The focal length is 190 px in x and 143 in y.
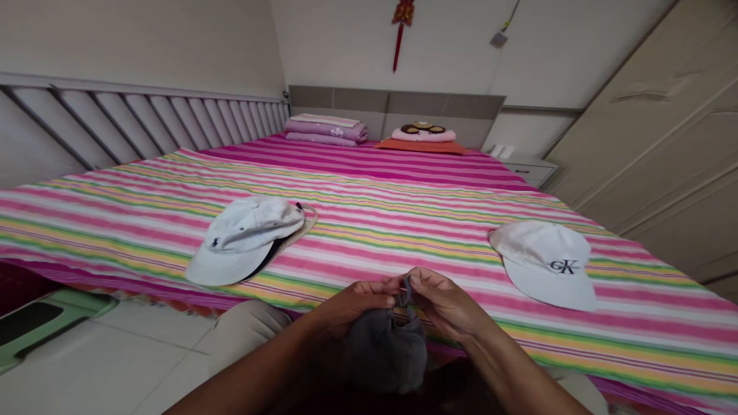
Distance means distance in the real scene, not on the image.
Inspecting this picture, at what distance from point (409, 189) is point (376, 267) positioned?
53.2cm

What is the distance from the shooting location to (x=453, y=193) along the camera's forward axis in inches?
32.94

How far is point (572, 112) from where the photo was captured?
1696mm

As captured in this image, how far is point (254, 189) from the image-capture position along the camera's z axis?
71.5 cm

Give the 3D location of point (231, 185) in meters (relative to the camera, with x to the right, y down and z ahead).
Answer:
(-0.556, -0.118, 0.730)

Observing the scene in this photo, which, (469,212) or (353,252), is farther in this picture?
(469,212)

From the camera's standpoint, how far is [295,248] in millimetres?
459

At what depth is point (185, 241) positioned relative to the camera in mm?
466

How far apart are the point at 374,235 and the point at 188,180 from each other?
839 mm

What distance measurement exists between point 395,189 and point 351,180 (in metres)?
0.22

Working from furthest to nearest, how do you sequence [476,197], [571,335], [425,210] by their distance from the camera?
[476,197]
[425,210]
[571,335]

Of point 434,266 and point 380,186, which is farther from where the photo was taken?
point 380,186

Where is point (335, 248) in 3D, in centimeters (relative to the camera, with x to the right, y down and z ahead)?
(-8.6, 14.2, 47.2)

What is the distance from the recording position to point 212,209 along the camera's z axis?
57.6cm

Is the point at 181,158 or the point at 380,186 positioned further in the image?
the point at 181,158

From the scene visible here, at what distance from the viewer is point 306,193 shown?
0.72 m

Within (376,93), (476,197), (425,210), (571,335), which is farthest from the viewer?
(376,93)

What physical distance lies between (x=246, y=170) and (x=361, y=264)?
0.89 meters

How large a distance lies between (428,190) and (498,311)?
60.9 cm

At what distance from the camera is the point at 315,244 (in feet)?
1.58

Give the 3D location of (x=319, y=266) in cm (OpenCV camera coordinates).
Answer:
(-11.3, 17.8, 41.6)

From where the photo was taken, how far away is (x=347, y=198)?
716 mm

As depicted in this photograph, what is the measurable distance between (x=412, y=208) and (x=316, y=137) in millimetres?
1395
